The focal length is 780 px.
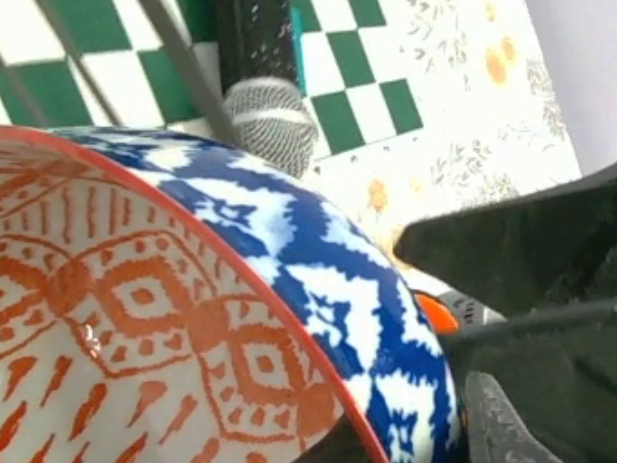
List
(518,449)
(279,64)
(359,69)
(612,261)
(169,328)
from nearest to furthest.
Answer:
(518,449) → (169,328) → (612,261) → (279,64) → (359,69)

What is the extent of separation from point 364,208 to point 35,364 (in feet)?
1.073

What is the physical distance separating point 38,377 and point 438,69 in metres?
0.472

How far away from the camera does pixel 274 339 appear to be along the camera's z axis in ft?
0.511

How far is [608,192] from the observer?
243 millimetres

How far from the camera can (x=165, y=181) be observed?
108mm

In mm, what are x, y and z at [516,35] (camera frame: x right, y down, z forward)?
(195, -183, 716)

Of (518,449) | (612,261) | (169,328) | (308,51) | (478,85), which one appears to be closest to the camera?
(518,449)

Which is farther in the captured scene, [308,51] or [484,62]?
[484,62]

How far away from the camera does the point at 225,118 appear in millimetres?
391

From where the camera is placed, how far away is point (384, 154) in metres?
0.520

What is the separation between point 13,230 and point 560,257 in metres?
0.165

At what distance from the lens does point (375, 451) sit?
95mm

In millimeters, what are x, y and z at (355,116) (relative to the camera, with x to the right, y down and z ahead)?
(32, -73, 504)

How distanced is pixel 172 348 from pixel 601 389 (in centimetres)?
9.3

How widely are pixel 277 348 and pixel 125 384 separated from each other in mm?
41

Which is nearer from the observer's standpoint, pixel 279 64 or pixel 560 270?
pixel 560 270

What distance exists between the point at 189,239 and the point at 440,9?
0.513 meters

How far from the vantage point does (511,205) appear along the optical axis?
0.809 ft

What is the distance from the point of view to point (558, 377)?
15.9 centimetres

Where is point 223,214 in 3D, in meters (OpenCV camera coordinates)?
(-0.010, -0.002, 0.105)

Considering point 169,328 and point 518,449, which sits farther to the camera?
point 169,328

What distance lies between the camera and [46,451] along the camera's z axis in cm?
18.1
